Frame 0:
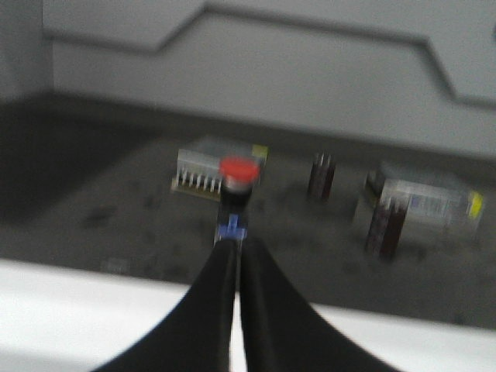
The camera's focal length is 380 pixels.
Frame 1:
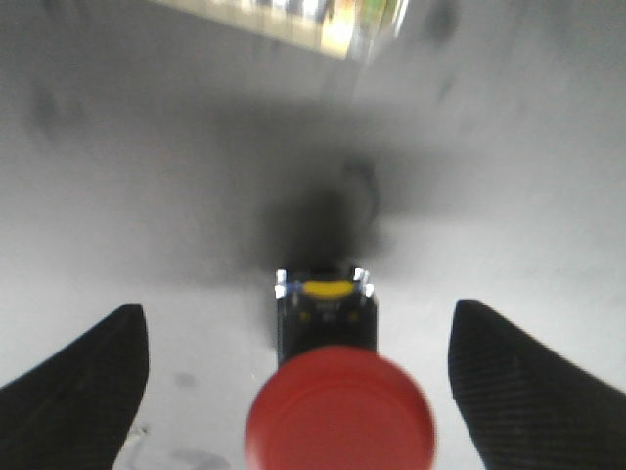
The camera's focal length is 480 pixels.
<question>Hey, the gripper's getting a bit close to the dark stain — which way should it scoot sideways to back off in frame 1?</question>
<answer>left</answer>
